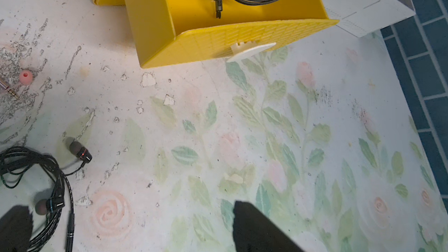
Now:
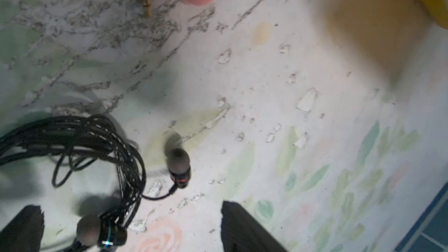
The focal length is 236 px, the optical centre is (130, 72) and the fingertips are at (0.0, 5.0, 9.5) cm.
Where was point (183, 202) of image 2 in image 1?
[107, 174]
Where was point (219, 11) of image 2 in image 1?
[53, 77]
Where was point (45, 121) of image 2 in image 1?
out of view
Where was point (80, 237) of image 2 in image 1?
[39, 213]
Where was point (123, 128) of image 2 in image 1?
[36, 149]
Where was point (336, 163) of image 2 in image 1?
[219, 97]
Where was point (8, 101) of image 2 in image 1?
out of view
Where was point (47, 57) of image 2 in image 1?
out of view
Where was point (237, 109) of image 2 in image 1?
[100, 107]
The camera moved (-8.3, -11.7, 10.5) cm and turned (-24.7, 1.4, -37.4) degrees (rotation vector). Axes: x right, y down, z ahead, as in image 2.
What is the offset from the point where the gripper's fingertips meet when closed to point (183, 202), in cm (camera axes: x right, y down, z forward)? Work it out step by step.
Same point in image 1: (107, 174)
Lens distortion: small
Corrected for the turn = (107, 174) rotated by (24.7, -1.4, 37.4) degrees = (81, 39)
Parallax in y = 39 − 202 = -163 px
Pixels from centre = 39 − 72 = -33 px
Depth = (focal length × move down − pixels from centre × move ahead) / parallax = (236 × (-11.7) − (-33) × 10.5) / (-163) = (-2761.2 − (-346.5)) / (-163) = -2414.7 / (-163) = 14.8 cm
Right of the camera ≈ 3.3 cm
Down from the camera ≈ 7.6 cm
Offset = (right, down, depth) − fingertips = (3.3, 7.6, 14.8) − (0.0, 5.0, 9.5) = (3.3, 2.6, 5.3) cm
Between the fingers? no
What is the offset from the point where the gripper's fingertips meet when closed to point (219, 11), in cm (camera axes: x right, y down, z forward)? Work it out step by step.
Same point in image 1: (53, 77)
Lens distortion: small
Corrected for the turn = (53, 77) rotated by (24.7, -1.4, 37.4) degrees = (86, -83)
Parallax in x = 86 − 219 = -133 px
Pixels from centre = 86 − 130 = -44 px
Depth = (focal length × move right − pixels from centre × move ahead) / parallax = (236 × (-8.3) − (-44) × 10.5) / (-133) = (-1958.8 − (-462)) / (-133) = -1496.8 / (-133) = 11.3 cm
Right of the camera ≈ 4.3 cm
Down from the camera ≈ -2.7 cm
Offset = (right, down, depth) − fingertips = (4.3, -2.7, 11.3) − (0.0, 5.0, 9.5) = (4.3, -7.7, 1.8) cm
Between the fingers? no
